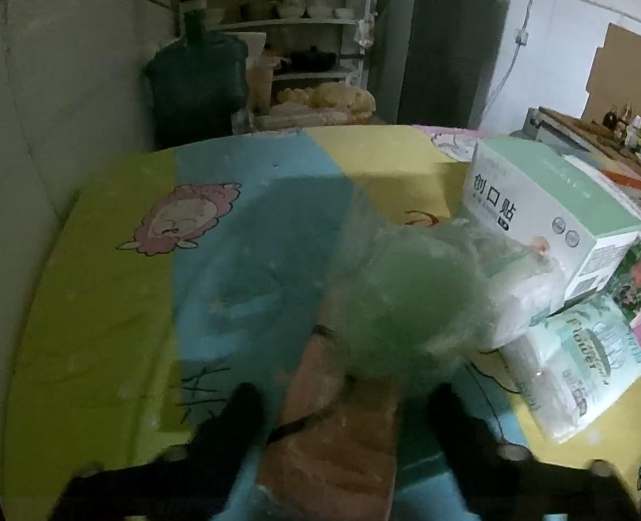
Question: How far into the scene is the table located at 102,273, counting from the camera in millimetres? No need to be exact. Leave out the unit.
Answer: 172

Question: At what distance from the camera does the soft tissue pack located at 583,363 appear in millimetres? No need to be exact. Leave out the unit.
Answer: 95

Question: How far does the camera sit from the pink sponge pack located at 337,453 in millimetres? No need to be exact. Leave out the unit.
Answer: 87

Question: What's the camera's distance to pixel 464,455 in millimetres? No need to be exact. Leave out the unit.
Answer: 69

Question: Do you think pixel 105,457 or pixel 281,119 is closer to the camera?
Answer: pixel 105,457

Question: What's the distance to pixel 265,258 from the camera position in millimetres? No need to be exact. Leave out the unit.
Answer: 177

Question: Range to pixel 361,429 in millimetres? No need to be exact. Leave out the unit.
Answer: 92

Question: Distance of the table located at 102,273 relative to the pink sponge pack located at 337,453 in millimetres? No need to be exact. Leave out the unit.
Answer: 175

